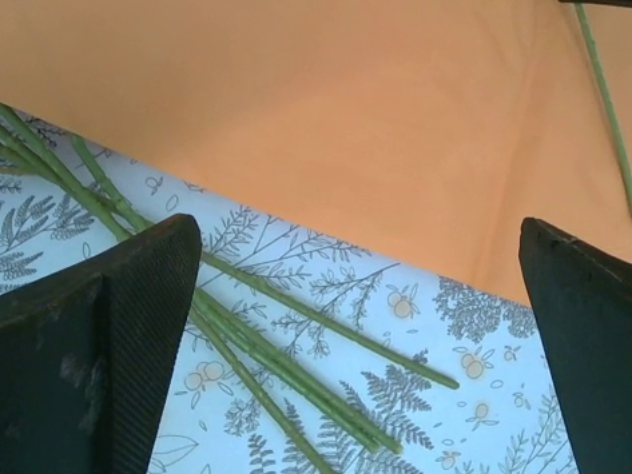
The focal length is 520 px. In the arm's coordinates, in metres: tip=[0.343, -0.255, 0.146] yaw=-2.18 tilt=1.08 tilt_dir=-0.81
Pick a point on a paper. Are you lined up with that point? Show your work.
Paper: at (321, 30)
Spot straight below the gripper: (269, 238)
Offset right in the image ≈ 0.024 m
Offset up in the image ≈ 0.116 m
Image right, in the arm's axes = (cos(yaw), sin(yaw)) = (cos(-2.18), sin(-2.18)) = (-0.572, -0.820)
Image up, in the arm's axes = (-sin(yaw), cos(yaw)) = (0.820, -0.572)
Move = offset right × image right + offset up × image up = 0.024 × (-0.572, -0.820) + 0.116 × (0.820, -0.572) = (0.081, -0.086) m
Goal = tip + move = (0.343, -0.255) + (0.081, -0.086) = (0.424, -0.341) m
Length of the move = √(0.081² + (-0.086)²) = 0.118 m
Lined up (within 0.02 m)? 0.118 ≥ 0.02, so no
